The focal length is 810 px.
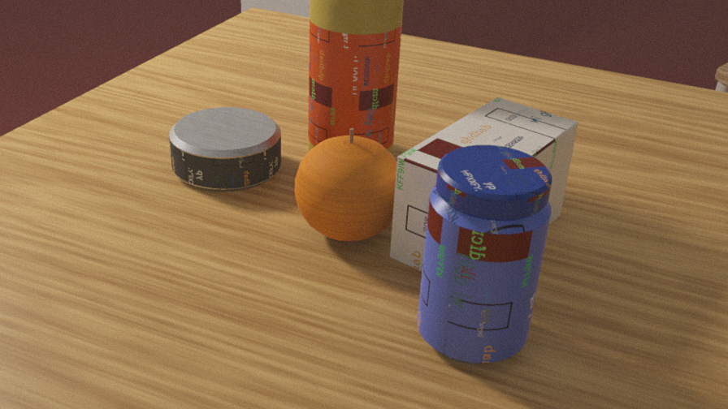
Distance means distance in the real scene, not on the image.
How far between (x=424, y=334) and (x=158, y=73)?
18.28 inches

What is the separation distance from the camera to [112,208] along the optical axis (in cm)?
57.7

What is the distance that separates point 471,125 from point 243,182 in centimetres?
17.6

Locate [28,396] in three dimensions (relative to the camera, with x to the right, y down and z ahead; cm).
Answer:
(-17.2, 9.9, 41.5)

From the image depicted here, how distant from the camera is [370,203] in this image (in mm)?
517

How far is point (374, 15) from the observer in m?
0.577

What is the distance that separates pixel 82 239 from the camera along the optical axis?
1.775 ft

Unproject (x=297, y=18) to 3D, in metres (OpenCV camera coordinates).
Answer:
(-0.080, -0.224, 0.971)

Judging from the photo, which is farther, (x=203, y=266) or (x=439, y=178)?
(x=203, y=266)

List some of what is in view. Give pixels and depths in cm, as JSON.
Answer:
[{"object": "can", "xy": [225, 148], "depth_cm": 58.9}, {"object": "jar", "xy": [483, 252], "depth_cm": 40.8}]

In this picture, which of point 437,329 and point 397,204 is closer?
point 437,329

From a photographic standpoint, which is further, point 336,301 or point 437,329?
point 336,301

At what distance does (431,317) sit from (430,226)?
54 mm

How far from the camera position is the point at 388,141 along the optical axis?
64.4cm

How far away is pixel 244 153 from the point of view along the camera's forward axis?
1.938ft

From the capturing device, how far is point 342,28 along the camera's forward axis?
58.0 centimetres

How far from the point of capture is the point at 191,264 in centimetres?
52.2

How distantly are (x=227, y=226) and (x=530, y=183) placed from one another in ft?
0.787
